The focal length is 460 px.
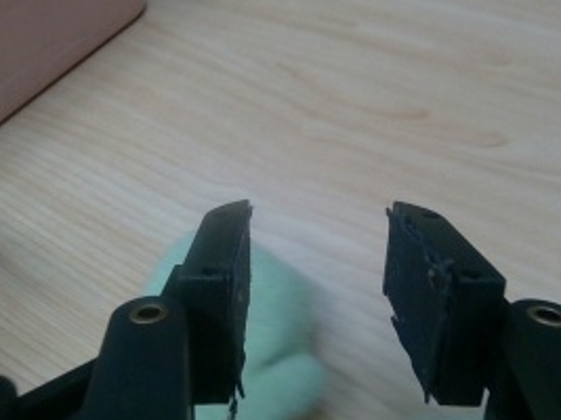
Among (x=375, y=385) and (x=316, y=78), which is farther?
(x=316, y=78)

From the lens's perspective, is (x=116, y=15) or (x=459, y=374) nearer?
(x=459, y=374)

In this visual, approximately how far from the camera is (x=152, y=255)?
0.698 ft

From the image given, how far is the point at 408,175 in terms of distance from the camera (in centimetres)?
22.9

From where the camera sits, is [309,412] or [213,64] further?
[213,64]

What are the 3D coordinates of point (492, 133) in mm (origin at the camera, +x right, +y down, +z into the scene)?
(111, -40, 241)

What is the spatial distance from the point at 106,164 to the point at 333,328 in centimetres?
15.3

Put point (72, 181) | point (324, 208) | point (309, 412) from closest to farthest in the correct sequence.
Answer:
point (309, 412) → point (324, 208) → point (72, 181)

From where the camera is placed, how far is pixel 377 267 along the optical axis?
7.86 inches

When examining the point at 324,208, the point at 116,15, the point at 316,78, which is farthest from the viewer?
the point at 116,15

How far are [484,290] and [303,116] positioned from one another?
201 millimetres

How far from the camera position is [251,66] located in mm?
291

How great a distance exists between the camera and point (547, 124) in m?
0.24

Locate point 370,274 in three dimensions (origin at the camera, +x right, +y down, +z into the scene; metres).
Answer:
(0.039, 0.028, 0.198)

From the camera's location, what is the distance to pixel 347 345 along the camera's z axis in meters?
0.18

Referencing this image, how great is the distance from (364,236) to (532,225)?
7.5cm

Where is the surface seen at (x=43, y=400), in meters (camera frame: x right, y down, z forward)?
(-0.032, 0.026, 0.060)

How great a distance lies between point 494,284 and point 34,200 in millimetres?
235

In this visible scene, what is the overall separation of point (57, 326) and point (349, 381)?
126mm

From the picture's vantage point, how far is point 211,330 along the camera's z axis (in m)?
0.07

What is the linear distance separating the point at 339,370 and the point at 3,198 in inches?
7.72

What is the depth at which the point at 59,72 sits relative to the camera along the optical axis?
29.7 centimetres

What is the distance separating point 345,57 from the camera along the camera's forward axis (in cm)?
28.8
